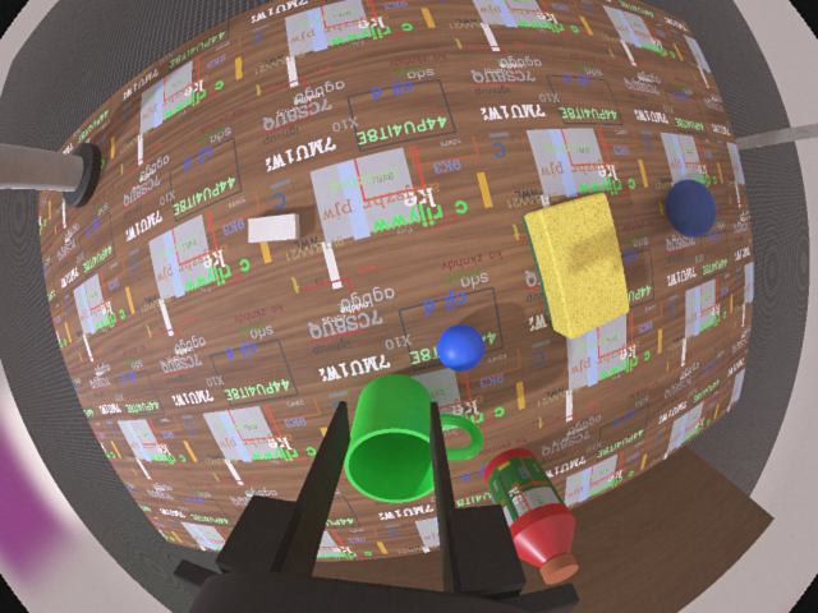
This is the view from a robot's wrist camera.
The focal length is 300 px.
Q: How far forward must the end effector still travel before its fingertips come level with the bottle? Round it.
A: 2 in
Q: In gripper terms, how much left/right and up/down until the tool tip points at the ball at x=690, y=208? Round it.
A: right by 12 in / up by 5 in
Q: In this image, is the ball at x=460, y=348 less than 3 in from the tips of the fingers? Return a boolean.
A: false
Q: how far to strafe and how far to raise or lower to aim at the sponge at x=578, y=263
Round it.
A: right by 6 in / up by 3 in
